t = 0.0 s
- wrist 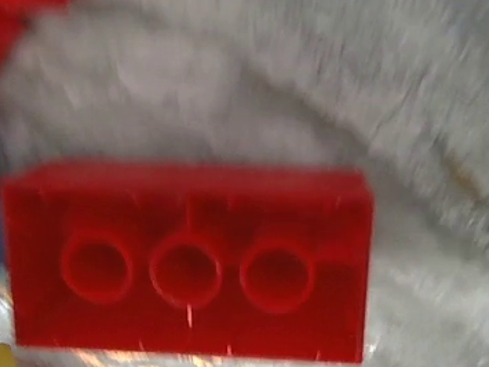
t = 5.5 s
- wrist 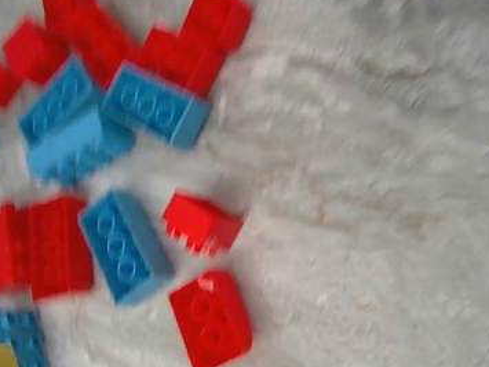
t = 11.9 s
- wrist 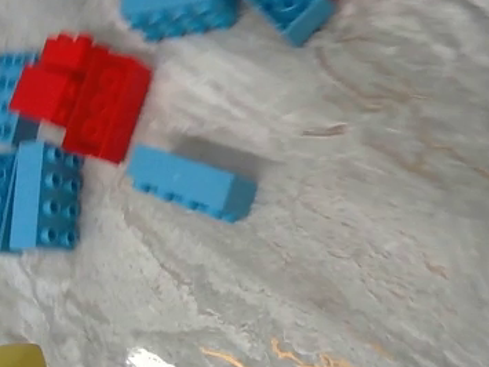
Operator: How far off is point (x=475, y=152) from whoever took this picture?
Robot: The camera is 0.255 m from point (x=475, y=152).
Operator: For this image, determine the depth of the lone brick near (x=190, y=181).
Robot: Estimated at 0.280 m.
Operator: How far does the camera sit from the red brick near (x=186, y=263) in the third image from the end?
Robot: Roughly 0.101 m.
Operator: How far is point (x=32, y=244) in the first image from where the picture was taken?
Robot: About 0.100 m from the camera.
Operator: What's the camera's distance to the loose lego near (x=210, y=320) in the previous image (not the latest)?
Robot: 0.286 m or so.
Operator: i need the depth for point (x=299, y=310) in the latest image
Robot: About 0.276 m from the camera.
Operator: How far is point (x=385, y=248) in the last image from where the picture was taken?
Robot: It's roughly 0.264 m from the lens.
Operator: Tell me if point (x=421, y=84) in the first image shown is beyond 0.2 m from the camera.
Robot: no
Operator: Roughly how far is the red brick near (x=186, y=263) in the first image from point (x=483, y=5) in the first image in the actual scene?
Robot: roughly 0.075 m
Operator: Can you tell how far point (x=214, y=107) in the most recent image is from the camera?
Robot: It's about 0.319 m away.
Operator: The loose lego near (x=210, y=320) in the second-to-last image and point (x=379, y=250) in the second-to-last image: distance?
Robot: 0.095 m or so.
